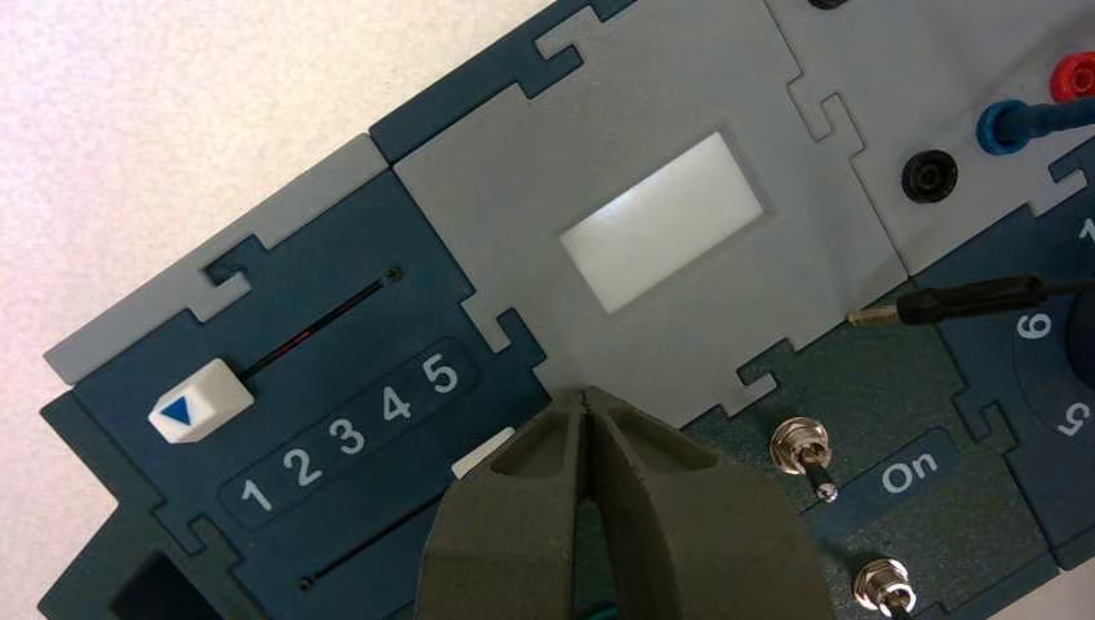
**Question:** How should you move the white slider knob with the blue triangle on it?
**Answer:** Gently, along its slot

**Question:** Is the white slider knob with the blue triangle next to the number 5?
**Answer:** No, it's near the 1

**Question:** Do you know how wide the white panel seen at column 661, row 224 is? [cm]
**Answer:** roughly 2.4 cm

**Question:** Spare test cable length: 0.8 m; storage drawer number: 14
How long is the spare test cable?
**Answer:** 0.8 m

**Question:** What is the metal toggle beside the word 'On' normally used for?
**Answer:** It is normally flipped to turn something on or off.

